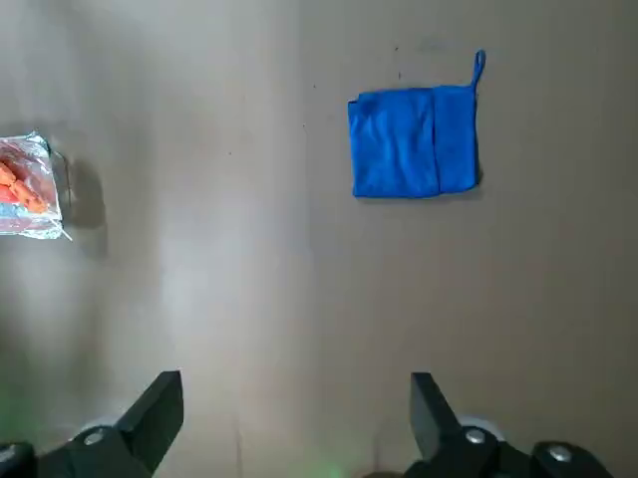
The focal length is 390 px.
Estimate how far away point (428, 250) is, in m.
0.565
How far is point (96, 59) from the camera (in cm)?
56.5
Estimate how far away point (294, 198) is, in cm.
57.2
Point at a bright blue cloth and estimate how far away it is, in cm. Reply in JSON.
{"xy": [413, 136], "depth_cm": 53.0}
